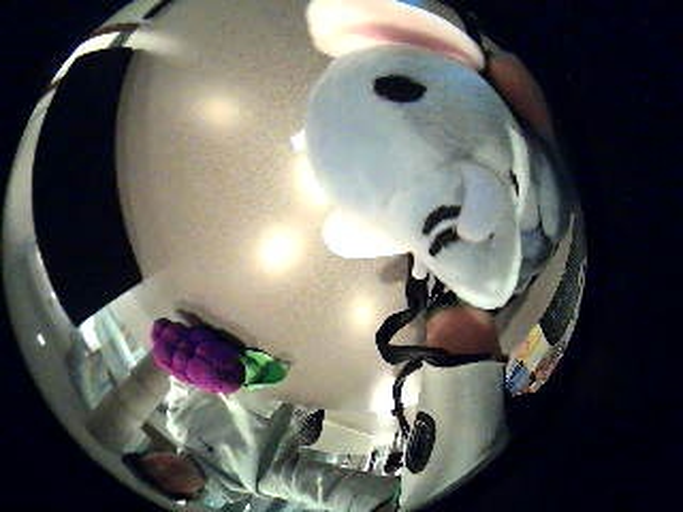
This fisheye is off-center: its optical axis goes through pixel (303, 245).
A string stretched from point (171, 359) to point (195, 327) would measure 4.1 cm.
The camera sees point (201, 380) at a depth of 10.0 cm.
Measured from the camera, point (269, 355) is 13.4 cm away.
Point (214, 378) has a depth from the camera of 10.5 cm.
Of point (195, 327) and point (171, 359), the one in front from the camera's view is point (171, 359).
